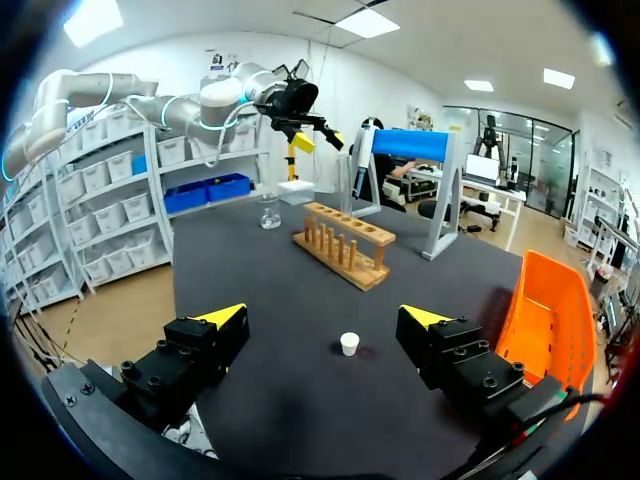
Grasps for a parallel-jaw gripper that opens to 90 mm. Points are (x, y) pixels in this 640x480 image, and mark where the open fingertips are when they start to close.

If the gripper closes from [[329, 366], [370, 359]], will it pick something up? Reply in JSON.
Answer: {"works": false, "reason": "slips"}

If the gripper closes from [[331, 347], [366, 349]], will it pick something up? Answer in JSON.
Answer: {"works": true}

